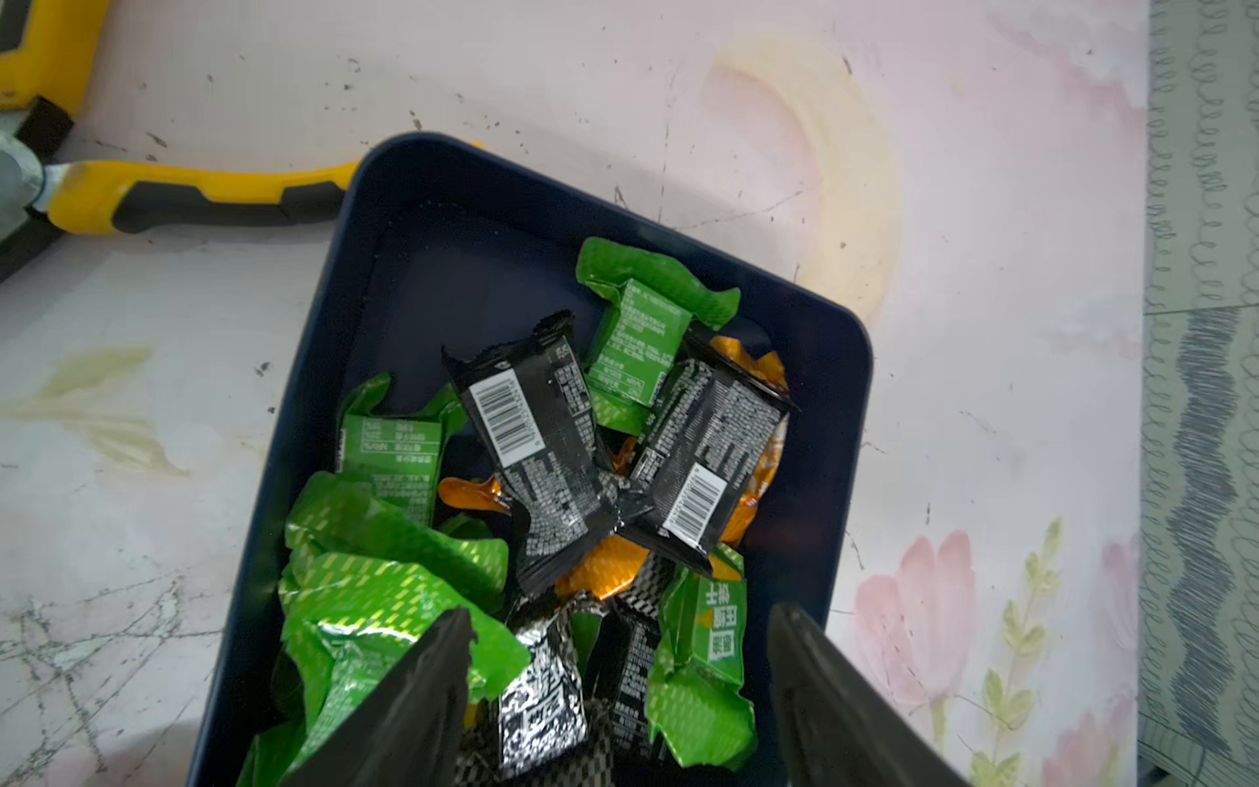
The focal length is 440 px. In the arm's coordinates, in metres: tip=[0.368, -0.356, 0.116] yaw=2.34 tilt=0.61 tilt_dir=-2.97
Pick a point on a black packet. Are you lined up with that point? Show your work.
Black packet: at (715, 416)
Going straight down, the gripper lands at: (560, 548)
Offset right in the picture ~ 0.062 m
Offset up in the picture ~ 0.040 m
Picture right, in the arm's axes = (cos(yaw), sin(yaw)) = (cos(2.34), sin(2.34)) = (-0.696, 0.718)
Picture up, in the arm's axes = (-sin(yaw), cos(yaw)) = (-0.718, -0.696)
Move = offset right * picture right + offset up * picture up = 0.062 * (-0.696, 0.718) + 0.040 * (-0.718, -0.696) = (-0.072, 0.017) m
Target = tip + move = (0.368, -0.356) + (-0.072, 0.017) = (0.296, -0.339) m
Distance to move = sqrt((-0.072)**2 + 0.017**2) = 0.074 m
Lined up (within 0.02 m)? 0.074 >= 0.02, so no
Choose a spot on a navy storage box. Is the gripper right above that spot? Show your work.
Navy storage box: at (452, 255)
Going straight down, the gripper lands at: (560, 548)
Offset right in the picture ~ -0.033 m
Offset up in the picture ~ 0.099 m
Picture right, in the arm's axes = (cos(yaw), sin(yaw)) = (cos(2.34), sin(2.34)) = (-0.696, 0.718)
Picture up, in the arm's axes = (-sin(yaw), cos(yaw)) = (-0.718, -0.696)
Move = offset right * picture right + offset up * picture up = -0.033 * (-0.696, 0.718) + 0.099 * (-0.718, -0.696) = (-0.048, -0.093) m
Target = tip + move = (0.368, -0.356) + (-0.048, -0.093) = (0.320, -0.449) m
Distance to move = sqrt((-0.048)**2 + (-0.093)**2) = 0.105 m
Lined up (within 0.02 m)? 0.105 >= 0.02, so no
